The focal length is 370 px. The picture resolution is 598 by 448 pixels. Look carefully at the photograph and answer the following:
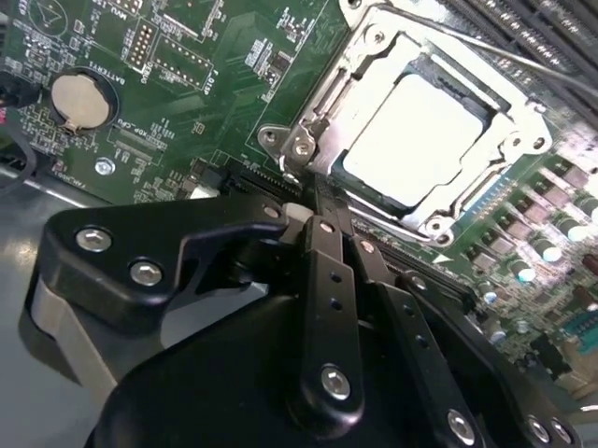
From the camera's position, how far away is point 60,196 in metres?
0.151

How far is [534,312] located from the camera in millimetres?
201

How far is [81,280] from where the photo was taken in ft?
0.213

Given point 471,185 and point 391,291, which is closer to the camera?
point 391,291

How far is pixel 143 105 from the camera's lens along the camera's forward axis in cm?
13.9

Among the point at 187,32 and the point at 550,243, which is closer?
the point at 187,32

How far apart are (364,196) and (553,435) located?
101 millimetres

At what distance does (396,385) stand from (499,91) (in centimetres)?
11.5

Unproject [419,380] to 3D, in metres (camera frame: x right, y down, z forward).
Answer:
(0.024, 0.031, 0.071)

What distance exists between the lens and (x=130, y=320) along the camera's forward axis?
0.066m

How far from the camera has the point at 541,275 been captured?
18.7cm

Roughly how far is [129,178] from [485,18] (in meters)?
0.146

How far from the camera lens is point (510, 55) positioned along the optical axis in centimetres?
13.0

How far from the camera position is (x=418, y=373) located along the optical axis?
0.073 meters

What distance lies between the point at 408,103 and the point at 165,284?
0.105 m

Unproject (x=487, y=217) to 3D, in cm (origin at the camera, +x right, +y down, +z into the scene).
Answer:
(8.6, -0.2, 16.7)

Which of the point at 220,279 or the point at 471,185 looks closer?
the point at 220,279

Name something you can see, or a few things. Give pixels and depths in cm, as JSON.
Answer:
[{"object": "thin metal locking lever", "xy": [505, 51], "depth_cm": 12.9}, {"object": "coin battery", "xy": [79, 98], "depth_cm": 13.1}, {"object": "cpu cover", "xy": [374, 56], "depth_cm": 12.5}]
